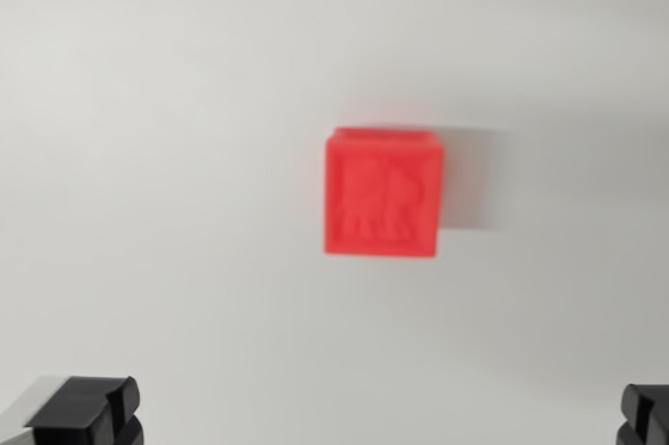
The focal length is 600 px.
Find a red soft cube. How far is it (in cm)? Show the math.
Location: (384, 173)
Edge pixels: (327, 190), (440, 194)
Size in the image = √((440 − 327)² + (194 − 190)²) = 113 px
True size ≈ 5.2 cm
Distance from the camera = focal length × true size ÷ size in the image = 600 × 5.2 ÷ 113 = 27.6 cm
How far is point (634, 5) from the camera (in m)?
0.303
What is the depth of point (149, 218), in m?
0.334
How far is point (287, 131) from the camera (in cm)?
32.0
